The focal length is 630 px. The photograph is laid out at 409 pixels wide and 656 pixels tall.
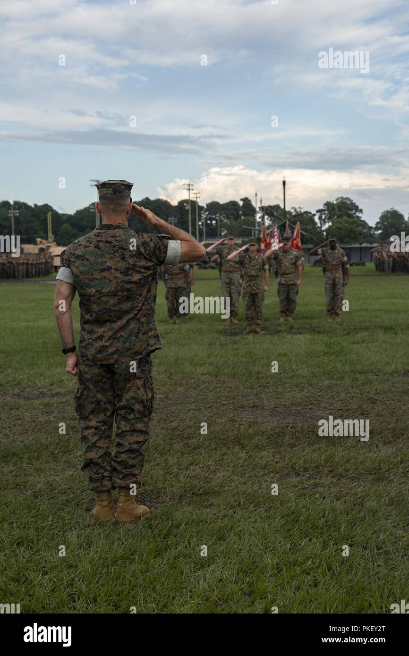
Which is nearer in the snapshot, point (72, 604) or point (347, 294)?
point (72, 604)

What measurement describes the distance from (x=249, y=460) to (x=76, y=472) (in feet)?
4.86

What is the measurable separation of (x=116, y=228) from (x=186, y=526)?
6.60 ft

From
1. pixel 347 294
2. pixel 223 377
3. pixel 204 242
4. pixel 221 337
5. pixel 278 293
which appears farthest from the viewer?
pixel 204 242

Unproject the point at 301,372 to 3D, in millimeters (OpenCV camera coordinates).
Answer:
(1449, 663, 9469)

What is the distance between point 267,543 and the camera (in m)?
3.89

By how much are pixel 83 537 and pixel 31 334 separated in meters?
10.5

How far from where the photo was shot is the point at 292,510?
4.38m

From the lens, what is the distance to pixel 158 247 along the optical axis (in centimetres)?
414

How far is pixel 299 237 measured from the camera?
36.3 m

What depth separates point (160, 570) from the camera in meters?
3.56

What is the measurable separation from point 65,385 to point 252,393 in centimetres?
267

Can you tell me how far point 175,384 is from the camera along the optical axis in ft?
29.0

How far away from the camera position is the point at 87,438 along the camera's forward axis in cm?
421

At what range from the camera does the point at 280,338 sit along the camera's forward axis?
12961 millimetres

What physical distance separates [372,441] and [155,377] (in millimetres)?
3973

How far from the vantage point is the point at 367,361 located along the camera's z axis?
402 inches

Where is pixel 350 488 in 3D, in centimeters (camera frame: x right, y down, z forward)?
(112, 123, 484)

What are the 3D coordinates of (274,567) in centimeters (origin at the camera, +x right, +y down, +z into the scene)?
(40, 137, 360)

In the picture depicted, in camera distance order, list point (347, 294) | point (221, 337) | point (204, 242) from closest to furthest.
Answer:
point (221, 337) < point (347, 294) < point (204, 242)

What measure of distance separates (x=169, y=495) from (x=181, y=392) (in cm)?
361

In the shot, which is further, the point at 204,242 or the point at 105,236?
the point at 204,242

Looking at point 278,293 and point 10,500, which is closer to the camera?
point 10,500
